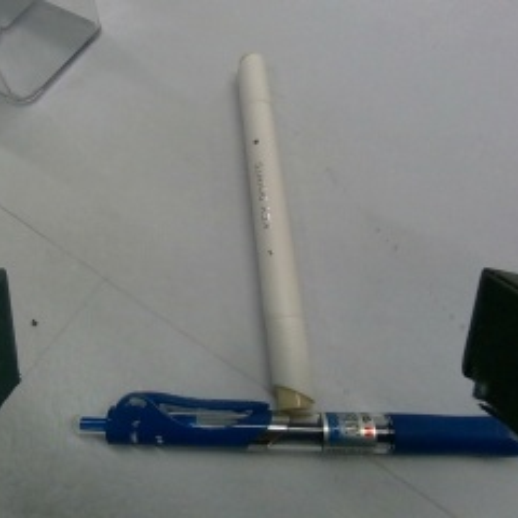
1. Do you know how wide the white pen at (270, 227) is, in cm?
About 1.2 centimeters.
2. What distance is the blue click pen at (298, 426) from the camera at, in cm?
I'd say 14.1 centimeters.
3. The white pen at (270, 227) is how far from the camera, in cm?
It's roughly 16.5 centimeters from the lens.
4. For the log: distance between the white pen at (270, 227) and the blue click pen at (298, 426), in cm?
My estimate is 6.6 centimeters.
